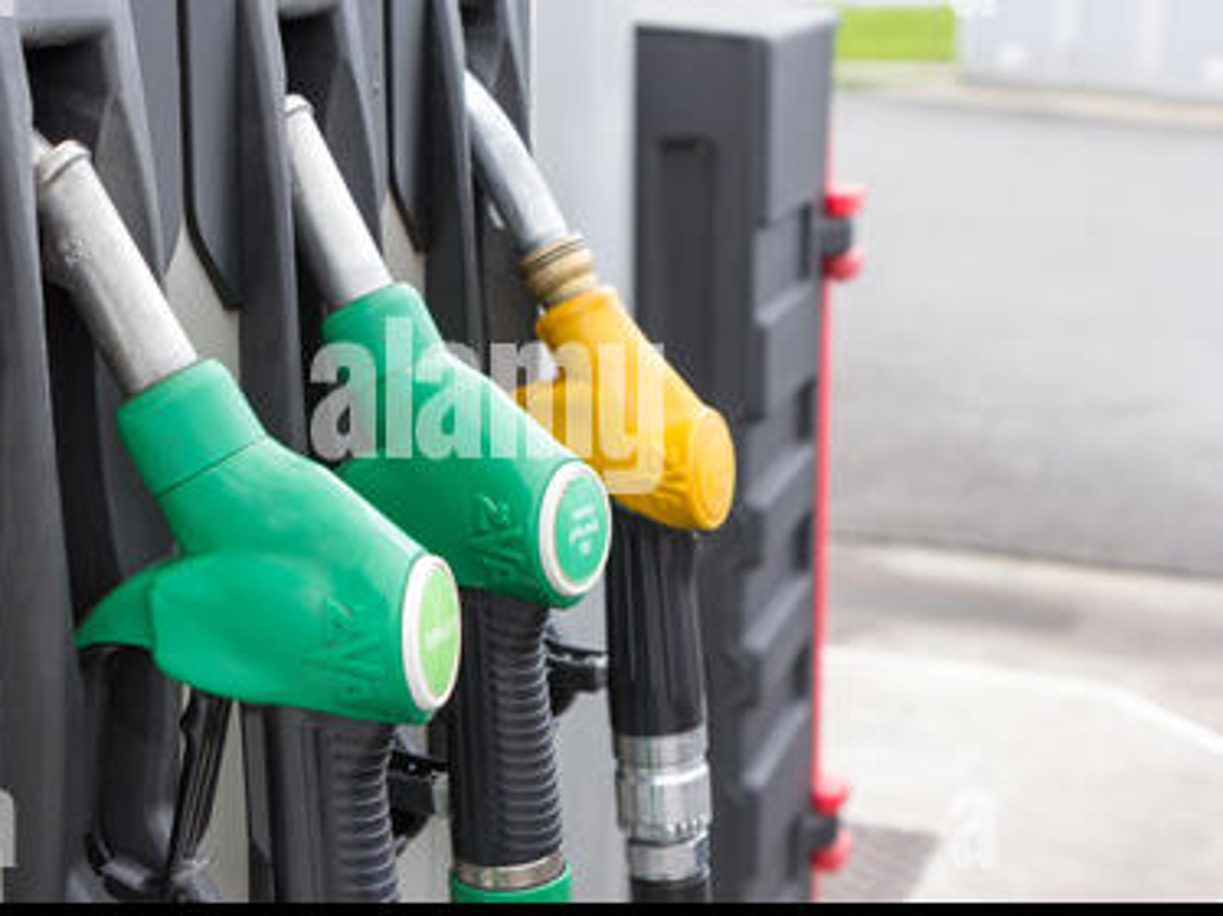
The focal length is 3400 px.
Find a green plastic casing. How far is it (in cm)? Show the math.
Position in the image: (273, 570)
Edges: (119, 420), (426, 718)
Span in the image = sqrt((426 - 119)^2 + (718 - 420)^2) = 428 px
Real span: about 17.9 cm
Distance = focal length * real span / span in the image = 3400 * 17.9 / 428 = 142.2 cm
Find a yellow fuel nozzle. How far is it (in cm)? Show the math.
Position in the image: (603, 354)
Edges: (465, 76), (698, 528)
Span in the image = sqrt((698 - 465)^2 + (528 - 76)^2) = 509 px
Real span: about 25.7 cm
Distance = focal length * real span / span in the image = 3400 * 25.7 / 509 = 171.7 cm
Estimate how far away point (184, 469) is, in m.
1.436
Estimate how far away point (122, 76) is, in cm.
149.3
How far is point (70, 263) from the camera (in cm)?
144.9
